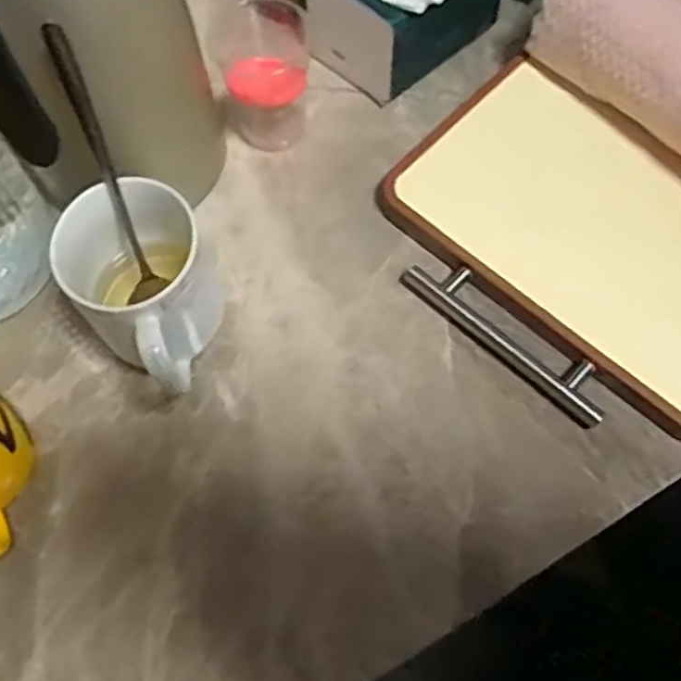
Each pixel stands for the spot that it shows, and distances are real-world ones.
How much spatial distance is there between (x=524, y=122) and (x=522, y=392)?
189 mm

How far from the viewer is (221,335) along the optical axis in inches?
18.80

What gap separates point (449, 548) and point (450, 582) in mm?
18

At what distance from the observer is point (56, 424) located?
45.4 centimetres

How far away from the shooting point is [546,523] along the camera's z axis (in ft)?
1.383

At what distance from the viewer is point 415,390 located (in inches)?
18.07

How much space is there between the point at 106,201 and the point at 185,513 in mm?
186

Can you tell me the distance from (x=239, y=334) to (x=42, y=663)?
0.221 metres

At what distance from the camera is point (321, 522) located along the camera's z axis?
16.89 inches

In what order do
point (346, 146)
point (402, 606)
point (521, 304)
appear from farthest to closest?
point (346, 146) → point (521, 304) → point (402, 606)

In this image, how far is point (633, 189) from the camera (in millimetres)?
502

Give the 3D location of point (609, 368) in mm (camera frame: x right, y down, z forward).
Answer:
(162, 17, 445)

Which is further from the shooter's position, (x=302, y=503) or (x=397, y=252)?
(x=397, y=252)

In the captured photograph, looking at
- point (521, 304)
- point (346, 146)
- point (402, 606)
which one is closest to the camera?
point (402, 606)

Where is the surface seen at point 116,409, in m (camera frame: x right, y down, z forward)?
(-0.141, 0.044, 0.456)

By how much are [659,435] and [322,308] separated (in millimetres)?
221

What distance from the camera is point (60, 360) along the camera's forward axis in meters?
0.470

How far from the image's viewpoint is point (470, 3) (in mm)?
562

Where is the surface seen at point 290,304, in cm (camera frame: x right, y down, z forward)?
(-3.3, -2.4, 48.2)

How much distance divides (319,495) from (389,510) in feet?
0.140

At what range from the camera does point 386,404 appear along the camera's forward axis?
0.456 metres

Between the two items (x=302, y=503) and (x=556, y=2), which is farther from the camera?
(x=556, y=2)

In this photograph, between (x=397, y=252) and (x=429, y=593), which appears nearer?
(x=429, y=593)
